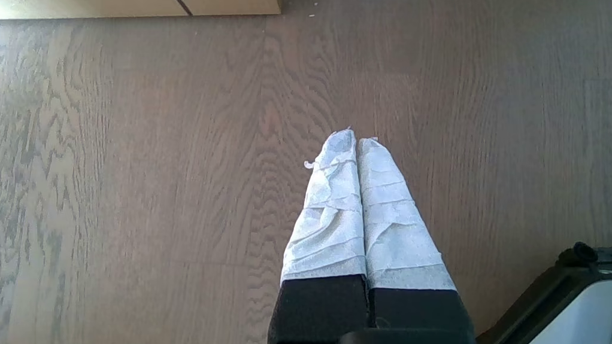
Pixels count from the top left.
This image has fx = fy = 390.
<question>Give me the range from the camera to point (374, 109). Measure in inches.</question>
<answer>25.4 inches</answer>
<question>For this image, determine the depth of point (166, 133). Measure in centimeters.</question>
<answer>67.1 centimeters</answer>
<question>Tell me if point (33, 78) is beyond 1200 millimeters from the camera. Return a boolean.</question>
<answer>false</answer>
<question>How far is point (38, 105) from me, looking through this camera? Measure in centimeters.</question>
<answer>69.5 centimeters</answer>
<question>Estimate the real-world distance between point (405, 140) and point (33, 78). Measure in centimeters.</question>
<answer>66.3 centimeters</answer>
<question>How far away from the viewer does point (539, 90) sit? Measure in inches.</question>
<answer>24.7 inches</answer>
